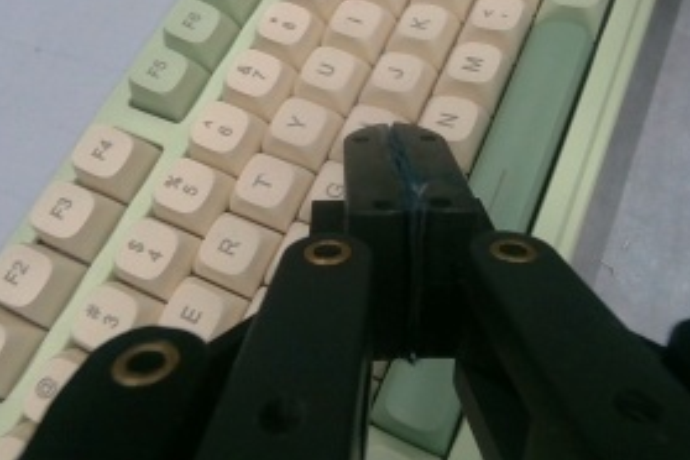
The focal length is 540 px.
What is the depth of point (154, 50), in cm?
15.6
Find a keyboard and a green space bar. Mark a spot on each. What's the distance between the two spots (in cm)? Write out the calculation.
Keyboard: pixel (451, 21), depth ≈ 15.4 cm
Green space bar: pixel (523, 139), depth ≈ 13.5 cm
Gap across the image ≈ 4.0 cm
Depth gap = 15.4 − 13.5 = 1.9 cm
Straight-line distance = √(gap across the image² + depth gap²) = √(4.0² + 1.9²) = 4.4 cm
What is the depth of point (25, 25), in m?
0.24
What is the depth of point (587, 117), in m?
0.14
